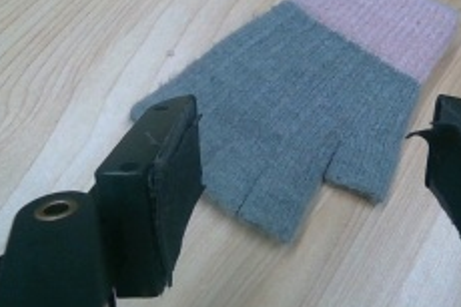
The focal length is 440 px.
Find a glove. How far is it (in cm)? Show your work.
Location: (303, 85)
Edges: (259, 17), (387, 190)
Span in the image = √((387 − 259)² + (190 − 17)²) = 215 px
Actual span ≈ 10.6 cm
Distance from the camera = focal length × actual span / span in the image = 440 × 10.6 / 215 = 21.7 cm
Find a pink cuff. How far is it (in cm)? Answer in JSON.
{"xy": [393, 21], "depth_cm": 22.3}
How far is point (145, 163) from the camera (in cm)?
7.6
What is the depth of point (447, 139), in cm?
9.8
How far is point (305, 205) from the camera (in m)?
0.186
